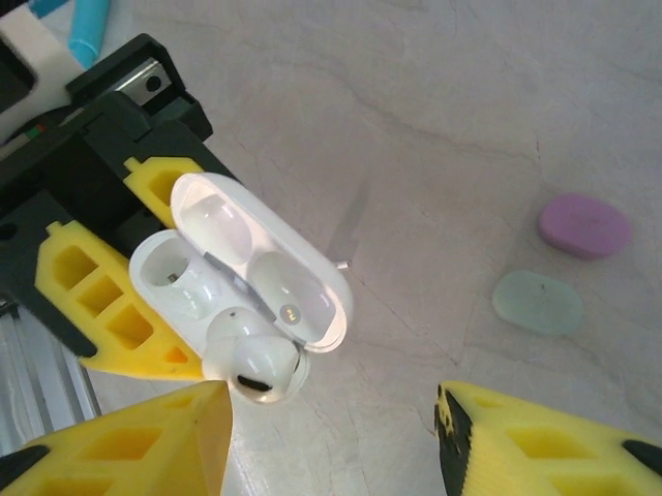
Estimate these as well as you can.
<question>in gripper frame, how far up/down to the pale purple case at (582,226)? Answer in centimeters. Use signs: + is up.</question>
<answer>-4.5</answer>
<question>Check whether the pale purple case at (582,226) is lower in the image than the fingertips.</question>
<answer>no</answer>
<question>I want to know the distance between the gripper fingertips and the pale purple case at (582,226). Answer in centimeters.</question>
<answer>28.6</answer>
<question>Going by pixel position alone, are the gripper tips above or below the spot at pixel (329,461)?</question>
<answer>above</answer>
